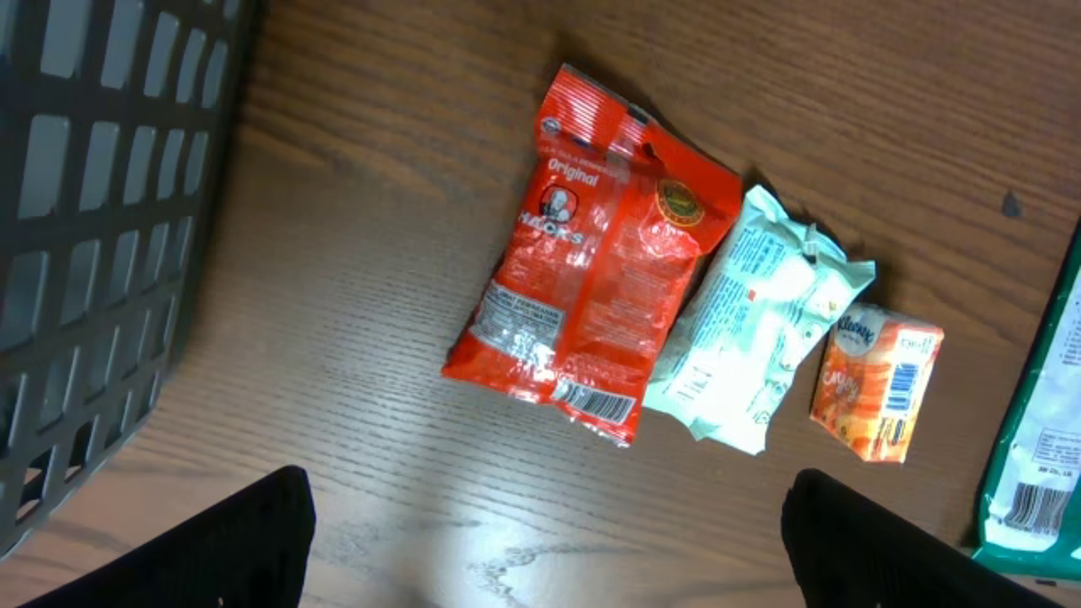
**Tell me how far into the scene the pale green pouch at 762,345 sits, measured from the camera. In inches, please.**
roughly 11.3 in

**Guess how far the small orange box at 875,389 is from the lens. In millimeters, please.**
roughly 275 mm

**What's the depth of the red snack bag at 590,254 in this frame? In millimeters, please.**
roughly 264 mm

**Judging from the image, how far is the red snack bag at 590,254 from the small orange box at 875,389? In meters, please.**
roughly 0.161 m

